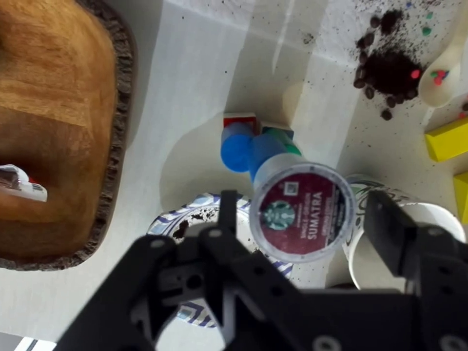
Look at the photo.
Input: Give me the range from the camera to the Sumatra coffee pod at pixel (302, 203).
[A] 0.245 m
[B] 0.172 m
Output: B
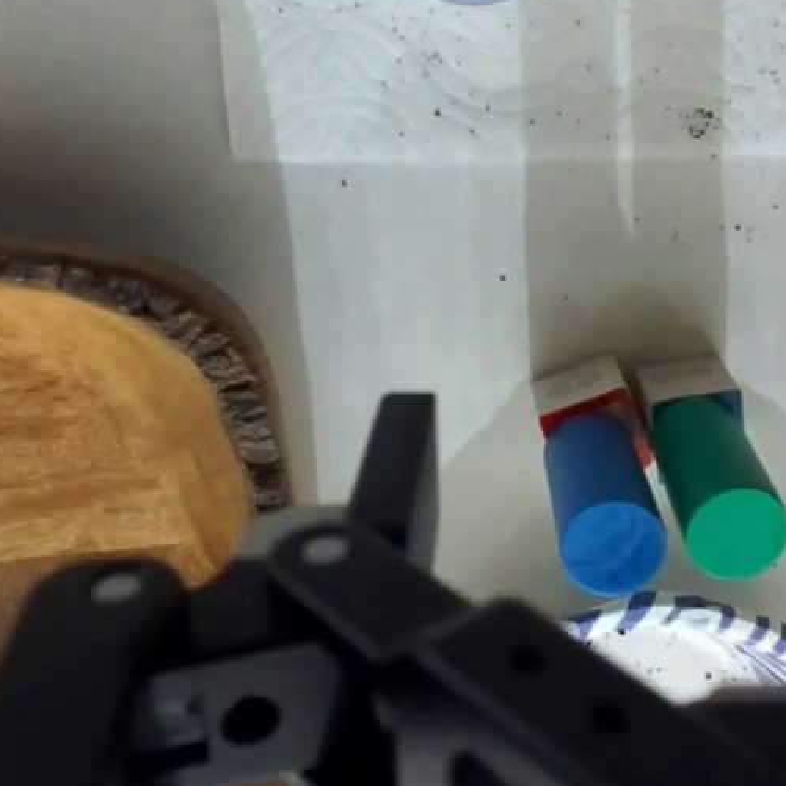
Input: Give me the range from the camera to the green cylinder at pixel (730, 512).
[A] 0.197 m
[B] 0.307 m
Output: B
